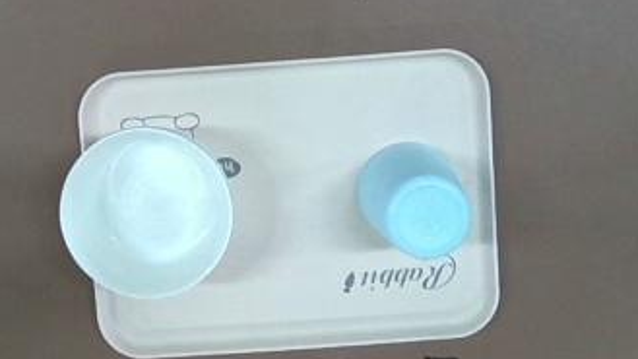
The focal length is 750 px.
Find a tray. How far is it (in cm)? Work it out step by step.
Pixel: (307, 276)
Endpoints: (281, 63), (301, 347)
Size in pixels = sqrt((301 - 281)^2 + (347 - 63)^2) = 285 px
Actual size ≈ 21.9 cm
Depth = focal length * actual size / size in pixels = 750 * 21.9 / 285 = 57.6 cm
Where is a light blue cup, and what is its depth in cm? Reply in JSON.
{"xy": [410, 193], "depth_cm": 48.0}
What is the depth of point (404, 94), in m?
0.561
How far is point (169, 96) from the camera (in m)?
0.565
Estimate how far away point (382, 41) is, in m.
0.560
